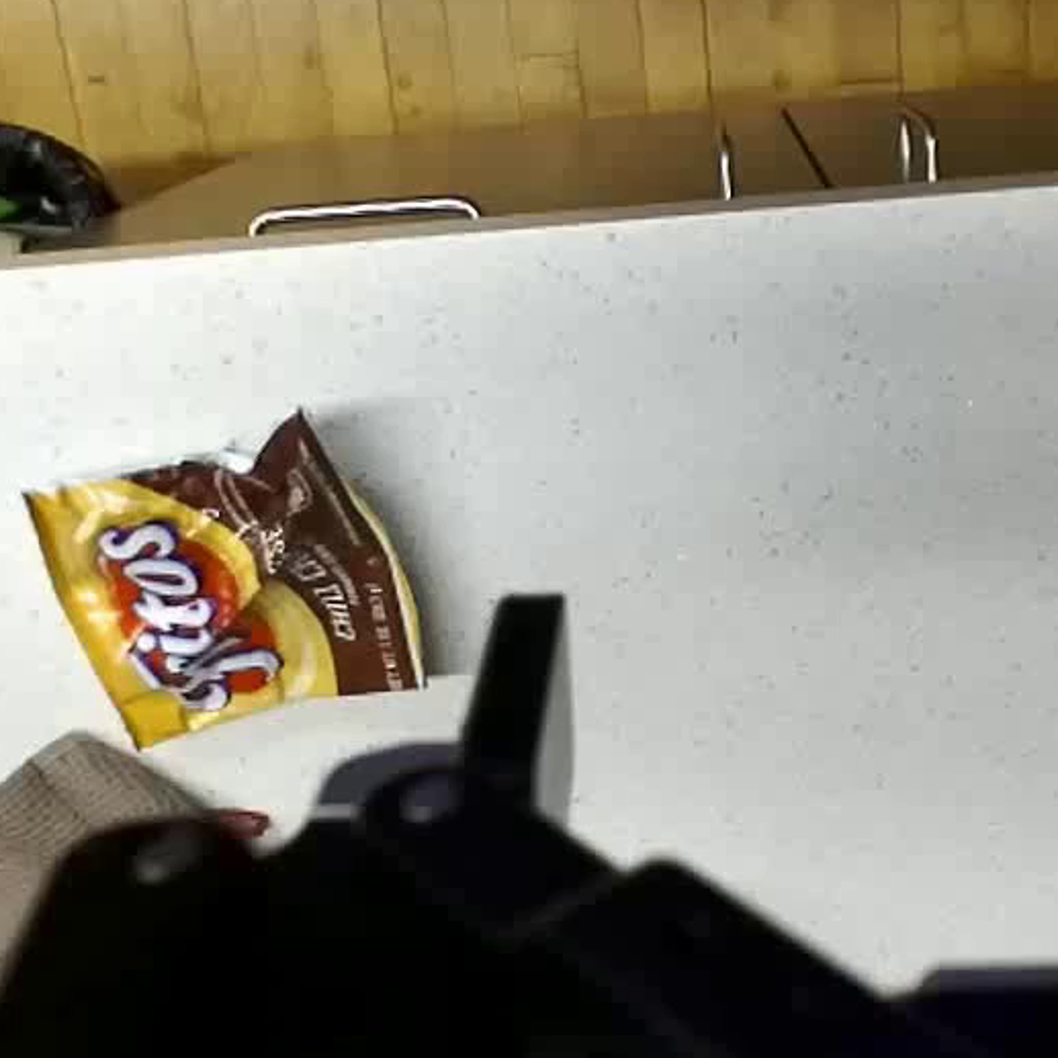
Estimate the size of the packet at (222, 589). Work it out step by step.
Real size: about 11.8 cm
Endpoints: (77, 634), (387, 540)
Size in the image = sqrt((387 - 77)^2 + (634 - 540)^2) = 324 px
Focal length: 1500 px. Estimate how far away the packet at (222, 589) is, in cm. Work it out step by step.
Depth = focal length * real size / size in the image = 1500 * 11.8 / 324 = 54.6 cm
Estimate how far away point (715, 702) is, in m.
0.60
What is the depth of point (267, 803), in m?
0.62
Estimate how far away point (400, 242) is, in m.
0.54
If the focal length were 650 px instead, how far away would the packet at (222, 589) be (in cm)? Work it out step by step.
Depth = focal length * real size / size in the image = 650 * 11.8 / 324 = 23.7 cm
